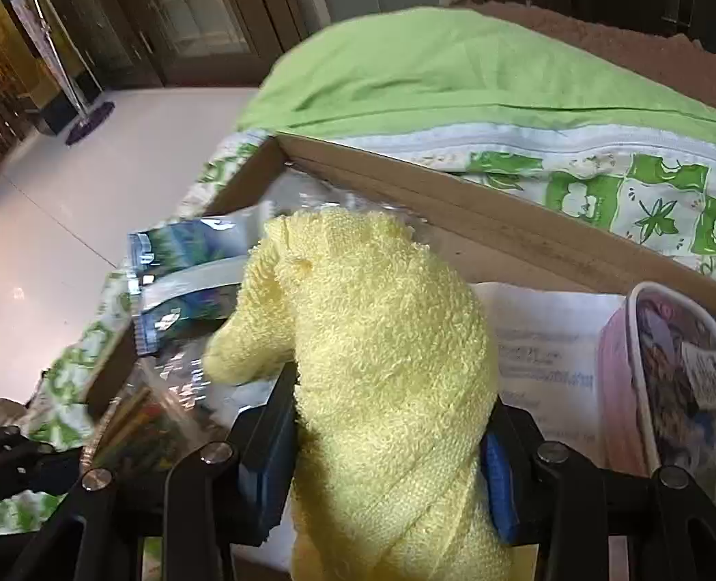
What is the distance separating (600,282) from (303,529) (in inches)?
6.27

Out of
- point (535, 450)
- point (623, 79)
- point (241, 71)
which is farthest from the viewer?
point (241, 71)

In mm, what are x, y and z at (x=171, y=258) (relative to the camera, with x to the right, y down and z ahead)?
(-100, -16, 211)

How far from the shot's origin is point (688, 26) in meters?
0.50

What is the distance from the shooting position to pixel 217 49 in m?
1.28

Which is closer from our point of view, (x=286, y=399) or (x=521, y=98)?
(x=286, y=399)

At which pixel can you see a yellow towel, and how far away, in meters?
[383, 362], 0.085 meters

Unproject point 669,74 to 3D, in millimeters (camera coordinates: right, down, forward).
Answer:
(291, -200, 276)

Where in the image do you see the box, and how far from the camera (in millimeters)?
(526,226), 178 millimeters

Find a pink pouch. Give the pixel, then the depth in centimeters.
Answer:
[683, 389], 10.7 centimeters

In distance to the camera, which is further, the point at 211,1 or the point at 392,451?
the point at 211,1

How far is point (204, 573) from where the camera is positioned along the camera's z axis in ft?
0.16

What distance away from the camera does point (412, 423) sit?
0.08 m

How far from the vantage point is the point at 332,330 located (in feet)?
0.30

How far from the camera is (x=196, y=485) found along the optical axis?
2.67 inches

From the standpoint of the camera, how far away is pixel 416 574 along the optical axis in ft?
0.25

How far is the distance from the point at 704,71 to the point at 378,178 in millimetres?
363

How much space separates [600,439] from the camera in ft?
0.40

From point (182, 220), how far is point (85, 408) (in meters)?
0.12

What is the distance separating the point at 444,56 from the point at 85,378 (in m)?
0.32
